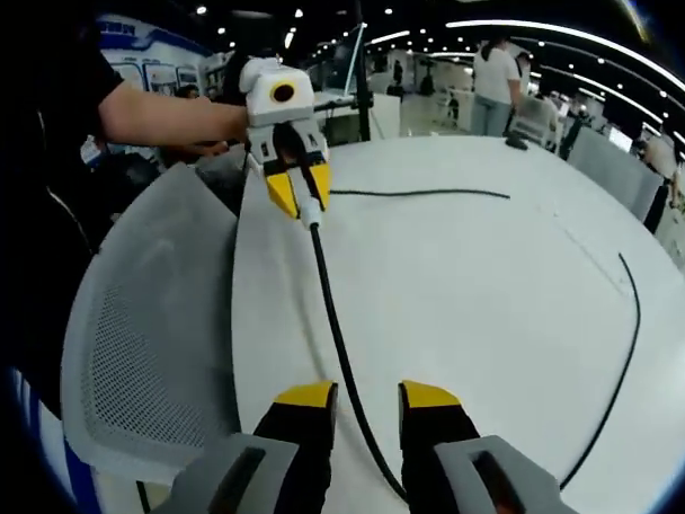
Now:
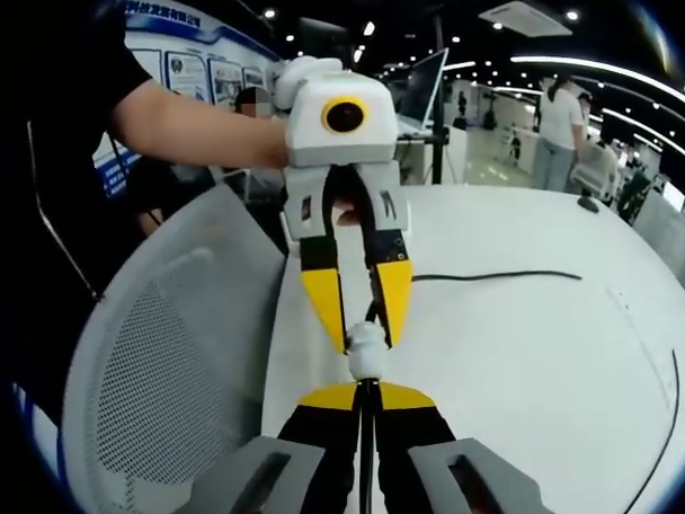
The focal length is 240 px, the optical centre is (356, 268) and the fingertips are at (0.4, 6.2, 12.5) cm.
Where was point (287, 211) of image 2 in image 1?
[253, 151]
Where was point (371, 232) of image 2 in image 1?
[303, 155]
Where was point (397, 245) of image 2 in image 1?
[318, 157]
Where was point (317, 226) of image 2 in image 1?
[272, 155]
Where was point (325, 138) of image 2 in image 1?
[272, 106]
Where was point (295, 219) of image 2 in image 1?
[259, 154]
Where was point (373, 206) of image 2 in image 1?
[303, 142]
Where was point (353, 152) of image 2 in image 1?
[289, 113]
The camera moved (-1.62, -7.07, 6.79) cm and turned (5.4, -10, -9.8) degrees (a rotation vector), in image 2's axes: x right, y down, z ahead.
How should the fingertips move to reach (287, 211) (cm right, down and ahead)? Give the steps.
Match in image 1: (253, 151)
Lens distortion: too large to triangulate
Depth ~ 15.2 cm
Right of the camera ~ -4.6 cm
Down from the camera ~ -3.8 cm
Offset = (right, down, depth) - fingertips = (-4.6, -3.8, 15.2) - (0.4, 6.2, 12.5) = (-5.0, -10.0, 2.7) cm
Between the fingers? no
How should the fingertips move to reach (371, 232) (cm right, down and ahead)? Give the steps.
Match in image 1: (303, 155)
Lens distortion: too large to triangulate
Depth ~ 14.9 cm
Right of the camera = (x - centre x) * depth / focal length = (371 - 356) * 14.9 / 240 = 0.9 cm
Down from the camera = (y - centre y) * depth / focal length = (232 - 268) * 14.9 / 240 = -2.2 cm
Offset = (right, down, depth) - fingertips = (0.9, -2.2, 14.9) - (0.4, 6.2, 12.5) = (0.5, -8.4, 2.4) cm
Between the fingers? no
